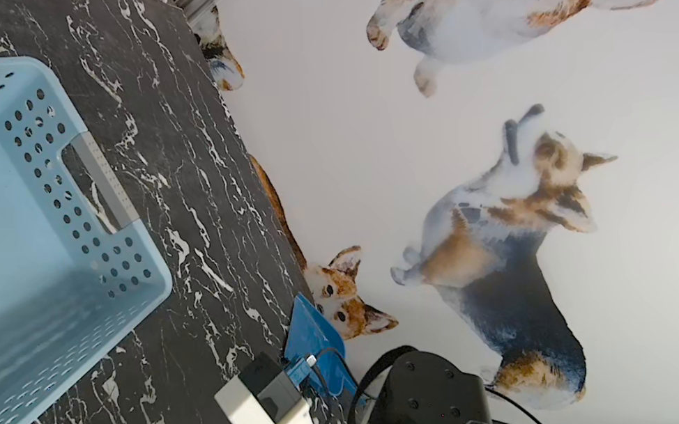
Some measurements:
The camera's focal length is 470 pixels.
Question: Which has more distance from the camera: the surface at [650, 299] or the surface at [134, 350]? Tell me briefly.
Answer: The surface at [650, 299] sits farther back.

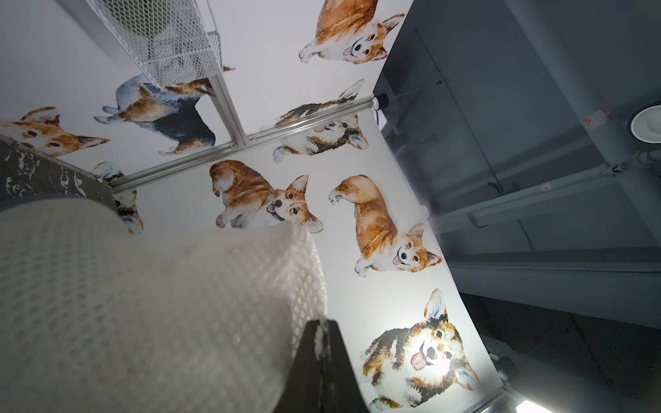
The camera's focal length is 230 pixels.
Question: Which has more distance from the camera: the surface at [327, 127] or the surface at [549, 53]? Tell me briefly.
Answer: The surface at [549, 53] sits farther back.

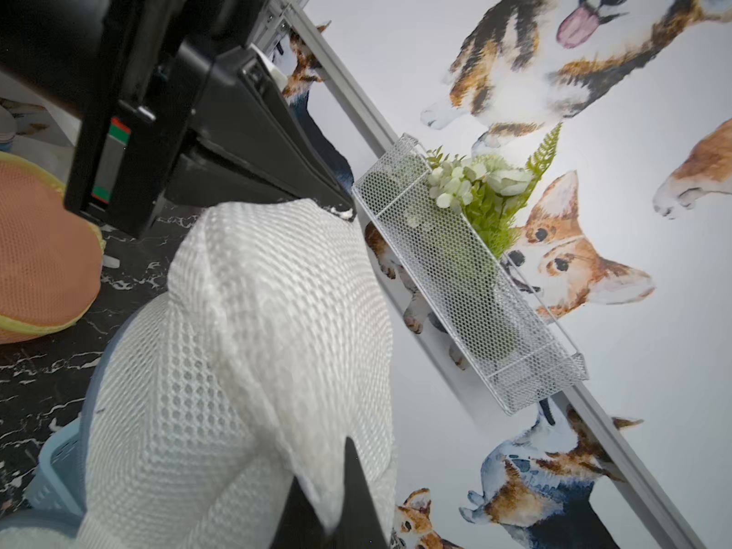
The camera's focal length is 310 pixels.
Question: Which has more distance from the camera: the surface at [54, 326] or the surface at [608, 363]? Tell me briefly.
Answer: The surface at [608, 363] sits farther back.

